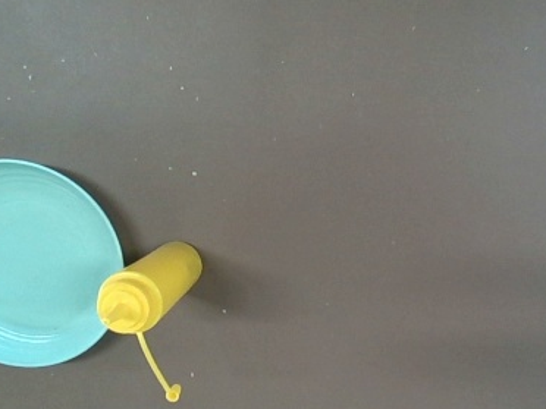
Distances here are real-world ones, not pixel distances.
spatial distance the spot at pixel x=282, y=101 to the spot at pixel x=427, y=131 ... 14 centimetres
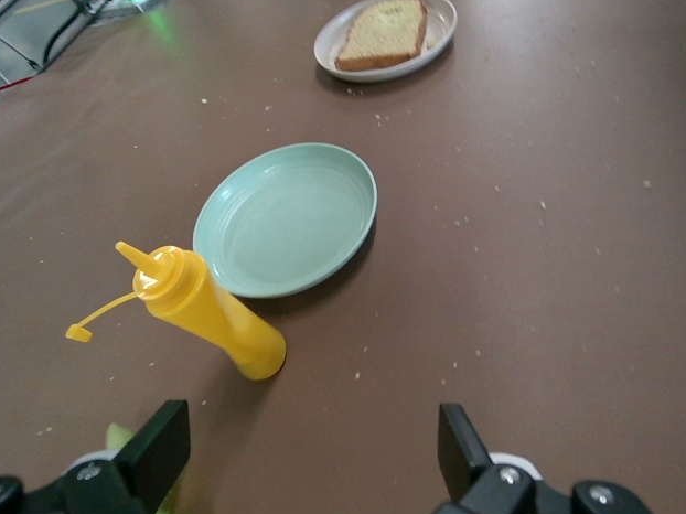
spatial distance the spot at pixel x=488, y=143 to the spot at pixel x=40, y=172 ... 67 centimetres
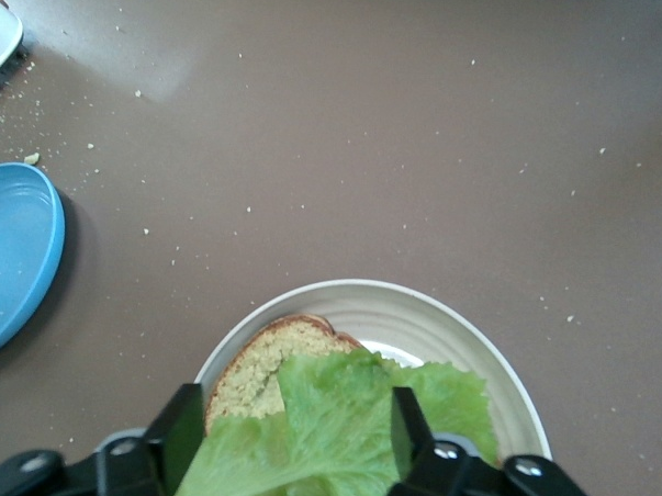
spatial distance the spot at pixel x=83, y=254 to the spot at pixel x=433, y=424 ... 32 centimetres
